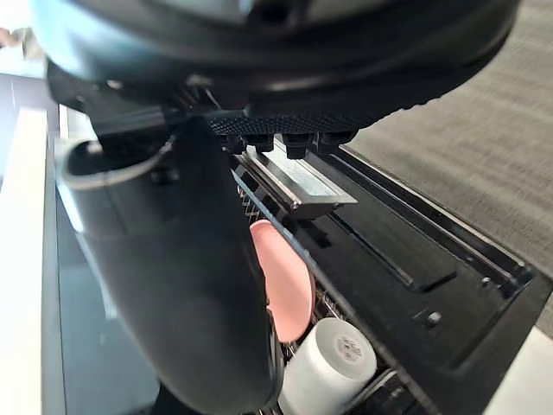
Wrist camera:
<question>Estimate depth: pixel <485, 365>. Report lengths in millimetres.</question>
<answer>123</answer>
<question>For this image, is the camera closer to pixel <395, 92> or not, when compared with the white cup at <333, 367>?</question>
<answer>yes</answer>
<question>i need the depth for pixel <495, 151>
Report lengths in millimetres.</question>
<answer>548</answer>
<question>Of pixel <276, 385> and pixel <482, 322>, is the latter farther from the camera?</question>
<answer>yes</answer>
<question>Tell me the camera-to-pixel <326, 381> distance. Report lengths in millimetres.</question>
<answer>241</answer>
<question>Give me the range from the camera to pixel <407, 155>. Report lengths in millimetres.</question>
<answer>692</answer>
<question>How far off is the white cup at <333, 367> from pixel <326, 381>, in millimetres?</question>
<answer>16</answer>
